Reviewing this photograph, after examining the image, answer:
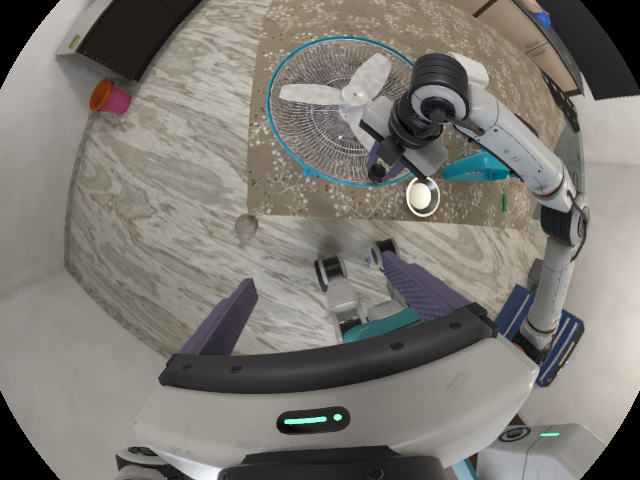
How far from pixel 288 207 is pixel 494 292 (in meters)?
2.190

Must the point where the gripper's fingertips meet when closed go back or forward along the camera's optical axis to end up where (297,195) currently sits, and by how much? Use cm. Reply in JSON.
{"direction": "forward", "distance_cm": 36.3}

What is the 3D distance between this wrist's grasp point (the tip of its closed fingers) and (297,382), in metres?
0.149

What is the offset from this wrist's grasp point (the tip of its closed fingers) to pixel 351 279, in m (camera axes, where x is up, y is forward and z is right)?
(-0.236, 1.235, 0.218)

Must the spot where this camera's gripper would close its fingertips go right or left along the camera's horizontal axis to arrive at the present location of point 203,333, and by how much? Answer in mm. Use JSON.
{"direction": "left", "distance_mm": 70}

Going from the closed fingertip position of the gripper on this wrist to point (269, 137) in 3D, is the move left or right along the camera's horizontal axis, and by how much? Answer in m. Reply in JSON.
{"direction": "left", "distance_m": 0.137}

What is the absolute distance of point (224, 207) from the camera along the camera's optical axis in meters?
1.283

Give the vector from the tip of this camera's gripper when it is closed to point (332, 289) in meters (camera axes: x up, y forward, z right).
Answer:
(-0.161, 0.628, 0.051)

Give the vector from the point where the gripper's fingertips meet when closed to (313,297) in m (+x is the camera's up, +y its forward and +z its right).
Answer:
(-0.365, 1.247, -0.044)

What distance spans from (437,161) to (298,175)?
1.271 ft

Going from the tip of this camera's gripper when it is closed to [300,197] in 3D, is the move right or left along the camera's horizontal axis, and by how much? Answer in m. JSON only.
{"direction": "left", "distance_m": 0.051}

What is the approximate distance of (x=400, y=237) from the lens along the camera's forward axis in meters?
1.399

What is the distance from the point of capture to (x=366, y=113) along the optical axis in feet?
0.820

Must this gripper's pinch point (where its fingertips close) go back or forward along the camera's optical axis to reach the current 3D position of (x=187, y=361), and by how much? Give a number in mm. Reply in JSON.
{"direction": "back", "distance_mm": 137}

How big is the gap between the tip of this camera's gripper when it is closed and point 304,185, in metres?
0.405

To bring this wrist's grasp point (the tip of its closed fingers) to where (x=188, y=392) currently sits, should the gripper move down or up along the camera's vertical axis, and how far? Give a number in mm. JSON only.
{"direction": "down", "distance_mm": 17}

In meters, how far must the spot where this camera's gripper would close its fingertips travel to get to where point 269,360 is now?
0.138

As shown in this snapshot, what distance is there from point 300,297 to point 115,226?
172.0 cm

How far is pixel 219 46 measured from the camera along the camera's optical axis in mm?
1004

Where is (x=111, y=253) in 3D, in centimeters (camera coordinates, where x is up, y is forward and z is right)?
(-12.3, 127.6, -189.9)
